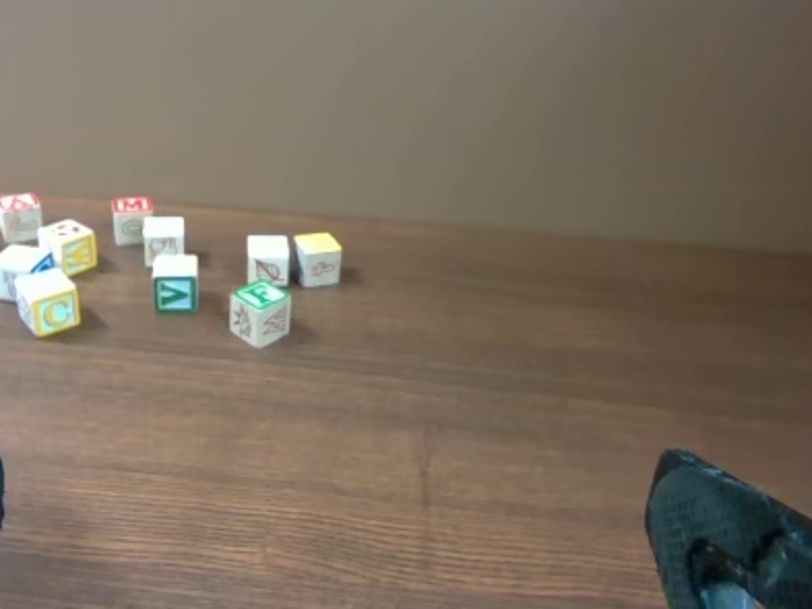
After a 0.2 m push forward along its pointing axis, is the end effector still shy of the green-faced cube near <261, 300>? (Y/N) Y
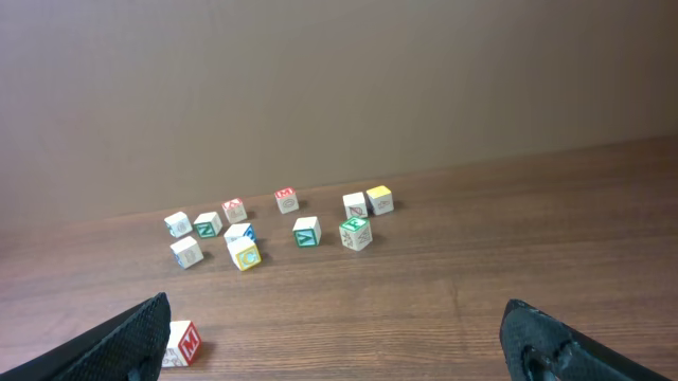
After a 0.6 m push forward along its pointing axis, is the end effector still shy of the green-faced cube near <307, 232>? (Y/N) N
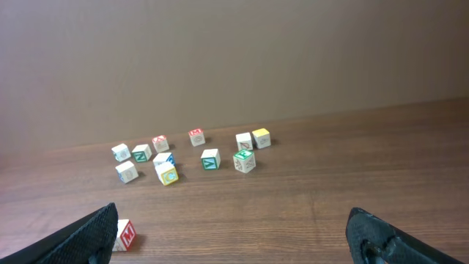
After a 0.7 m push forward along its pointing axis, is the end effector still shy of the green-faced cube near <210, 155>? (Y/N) N
